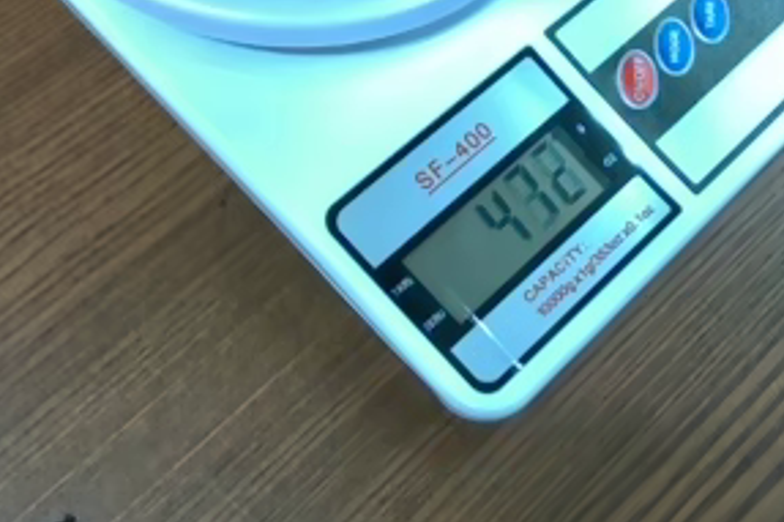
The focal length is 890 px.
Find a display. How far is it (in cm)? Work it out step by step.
Location: (536, 195)
Edge pixels: (433, 290), (580, 156)
Size in pixels = √((580 − 433)² + (290 − 156)²) = 199 px
Real size ≈ 4.9 cm
Distance from the camera = focal length × real size / size in pixels = 890 × 4.9 / 199 = 21.9 cm
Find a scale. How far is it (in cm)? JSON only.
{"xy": [495, 99], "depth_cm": 21.4}
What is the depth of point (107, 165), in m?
0.220
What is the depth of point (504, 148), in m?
0.212
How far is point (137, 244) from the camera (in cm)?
21.5
